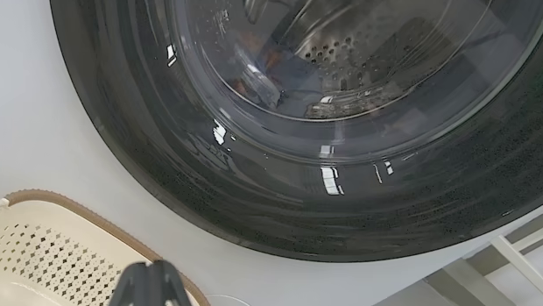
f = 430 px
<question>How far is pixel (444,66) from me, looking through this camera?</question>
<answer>In camera coordinates, pixel (444,66) has a depth of 0.410 meters.</answer>
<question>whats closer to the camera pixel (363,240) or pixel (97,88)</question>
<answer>Of pixel (363,240) and pixel (97,88), nearest the camera position is pixel (97,88).</answer>
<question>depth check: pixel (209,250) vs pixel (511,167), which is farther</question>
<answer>Of the two, pixel (209,250) and pixel (511,167), the farther is pixel (209,250).</answer>
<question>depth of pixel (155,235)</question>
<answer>In camera coordinates, pixel (155,235) has a depth of 0.491 meters.</answer>
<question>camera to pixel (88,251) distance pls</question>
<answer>The distance between the lens and pixel (88,251) is 0.461 meters.</answer>
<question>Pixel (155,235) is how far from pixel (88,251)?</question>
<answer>The Euclidean distance from pixel (88,251) to pixel (155,235) measures 0.083 meters.</answer>
